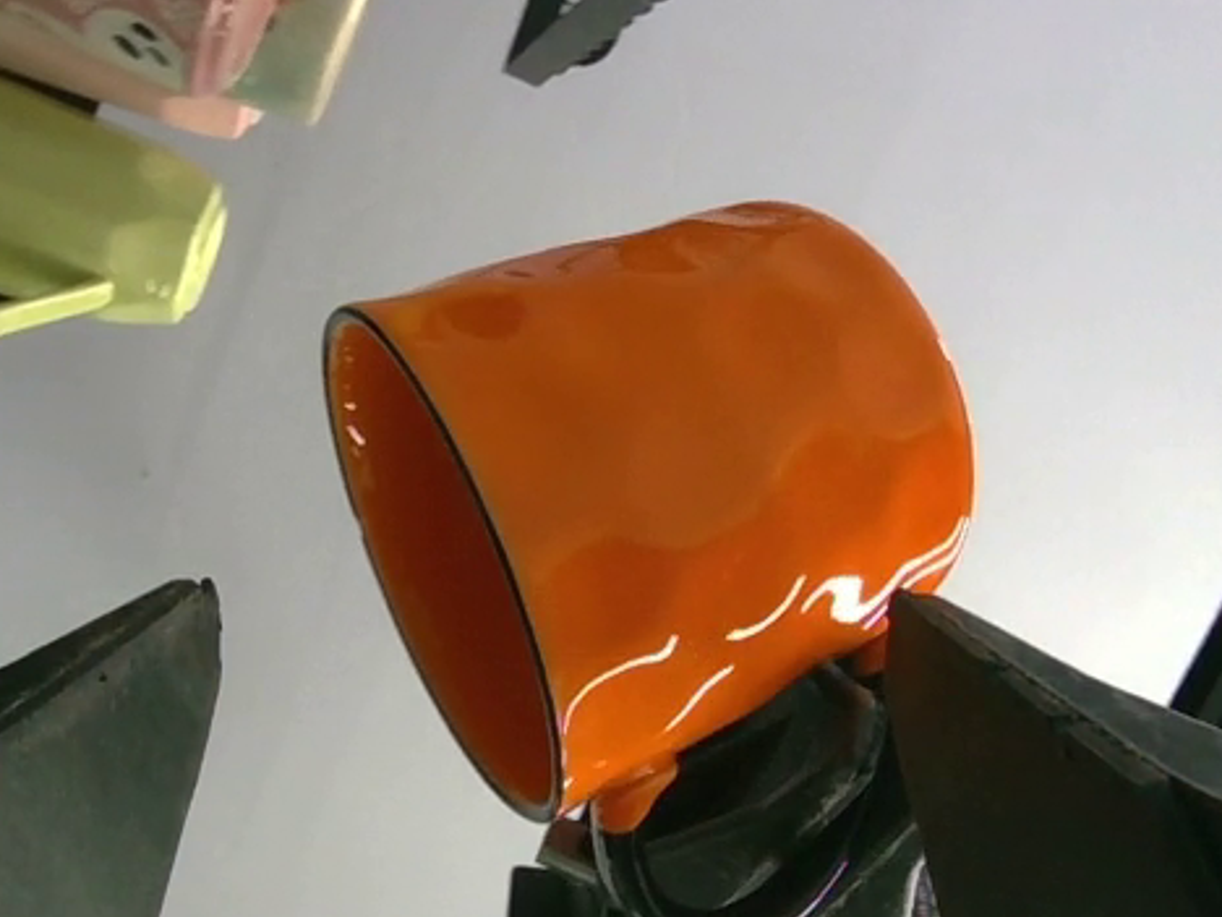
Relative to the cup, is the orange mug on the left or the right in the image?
Right
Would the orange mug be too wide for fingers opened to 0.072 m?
Yes
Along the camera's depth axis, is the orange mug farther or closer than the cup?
Closer
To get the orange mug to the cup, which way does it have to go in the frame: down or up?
Up
